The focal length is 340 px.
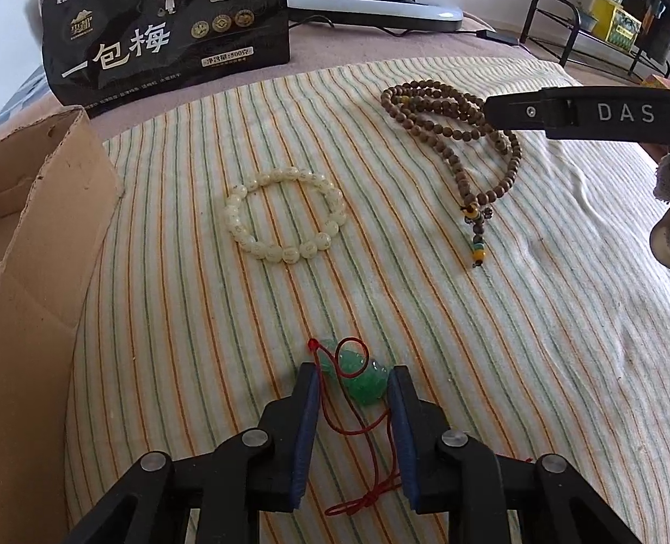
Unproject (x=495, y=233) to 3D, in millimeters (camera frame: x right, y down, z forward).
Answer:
(81, -20, 156)

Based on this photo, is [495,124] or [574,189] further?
[574,189]

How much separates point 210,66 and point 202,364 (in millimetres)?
258

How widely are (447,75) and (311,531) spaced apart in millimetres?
325

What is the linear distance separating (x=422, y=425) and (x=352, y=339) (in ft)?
0.17

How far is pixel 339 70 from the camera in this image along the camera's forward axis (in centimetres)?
24.2

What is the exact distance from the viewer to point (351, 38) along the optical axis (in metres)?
0.30

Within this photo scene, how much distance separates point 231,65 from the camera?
250 millimetres

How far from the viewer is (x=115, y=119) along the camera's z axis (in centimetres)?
22.7

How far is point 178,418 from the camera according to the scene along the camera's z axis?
0.356ft

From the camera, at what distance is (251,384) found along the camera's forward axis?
4.61 inches

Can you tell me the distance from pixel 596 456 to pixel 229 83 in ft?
1.15

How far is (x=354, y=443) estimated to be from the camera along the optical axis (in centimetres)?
10.7

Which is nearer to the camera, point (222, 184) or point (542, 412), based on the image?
point (542, 412)

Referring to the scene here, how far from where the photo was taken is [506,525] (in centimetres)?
4.3

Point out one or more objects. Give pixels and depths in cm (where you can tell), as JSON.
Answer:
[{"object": "striped cloth", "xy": [540, 360], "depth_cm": 12.4}, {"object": "white bead bracelet", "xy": [285, 215]}, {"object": "red cord", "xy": [370, 497]}, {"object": "green jade pendant", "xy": [366, 378], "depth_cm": 11.7}]

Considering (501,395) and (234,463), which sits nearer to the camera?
(234,463)

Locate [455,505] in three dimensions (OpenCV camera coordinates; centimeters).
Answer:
(2.6, 5.1, 5.7)
